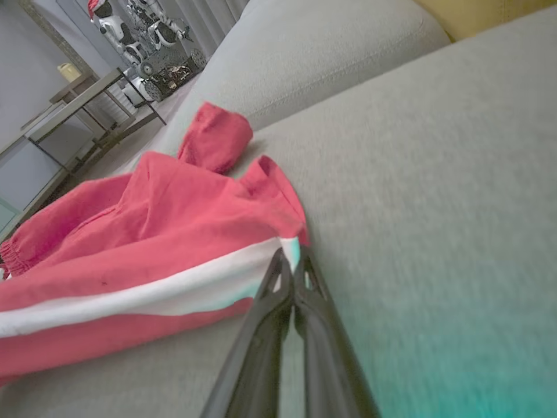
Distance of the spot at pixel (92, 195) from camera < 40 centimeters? Yep.
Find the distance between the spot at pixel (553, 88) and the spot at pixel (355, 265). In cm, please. Approx. 14.0 centimeters.
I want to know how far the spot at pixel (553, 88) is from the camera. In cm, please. Approx. 14.2 centimeters.
